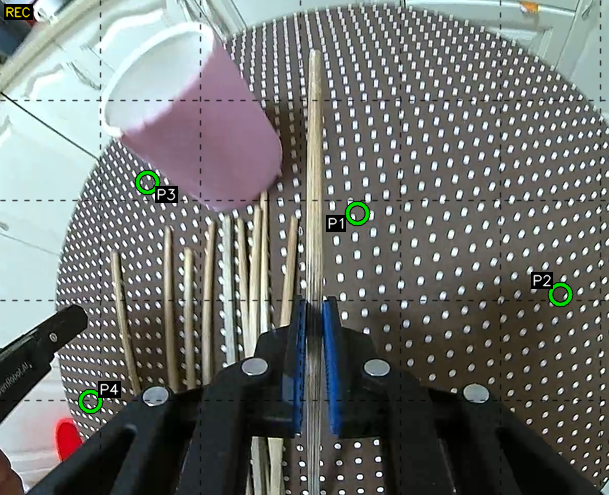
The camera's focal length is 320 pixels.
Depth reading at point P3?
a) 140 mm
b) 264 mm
b) 264 mm
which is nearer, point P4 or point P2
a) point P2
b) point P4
a) point P2
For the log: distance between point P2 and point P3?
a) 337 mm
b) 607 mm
a) 337 mm
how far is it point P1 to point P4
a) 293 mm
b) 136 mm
a) 293 mm
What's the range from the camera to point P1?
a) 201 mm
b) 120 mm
a) 201 mm
